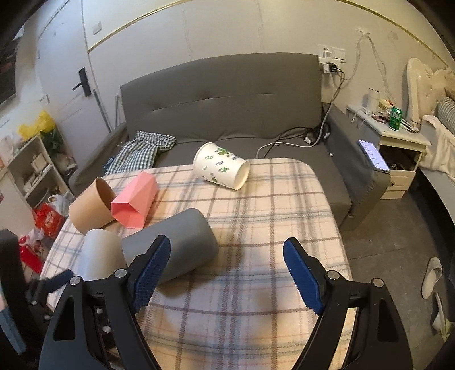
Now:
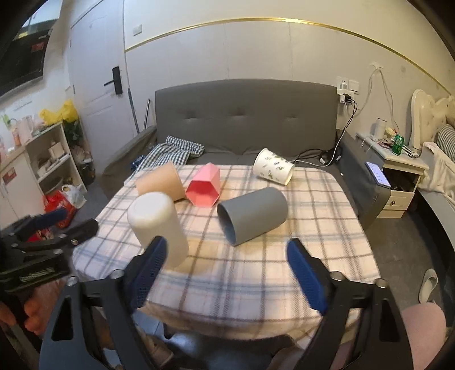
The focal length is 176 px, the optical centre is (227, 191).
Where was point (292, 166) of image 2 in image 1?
[244, 162]
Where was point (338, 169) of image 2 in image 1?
[327, 148]
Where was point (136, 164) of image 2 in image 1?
[107, 167]
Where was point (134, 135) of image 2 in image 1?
[105, 135]
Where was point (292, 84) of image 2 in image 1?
[264, 56]
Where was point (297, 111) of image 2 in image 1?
[272, 86]
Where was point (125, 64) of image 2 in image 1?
[90, 65]
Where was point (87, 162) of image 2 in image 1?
[71, 167]
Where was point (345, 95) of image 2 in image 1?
[329, 64]
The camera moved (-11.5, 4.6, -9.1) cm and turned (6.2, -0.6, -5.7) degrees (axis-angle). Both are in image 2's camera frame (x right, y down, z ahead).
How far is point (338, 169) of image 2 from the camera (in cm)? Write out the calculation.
Same point in image 1: (327, 148)
Lens distortion: too large to triangulate
Depth by eye ≈ 82.9 cm
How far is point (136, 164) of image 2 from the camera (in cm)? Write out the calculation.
Same point in image 1: (107, 167)
Lens distortion: too large to triangulate
Depth by eye ≈ 91.1 cm
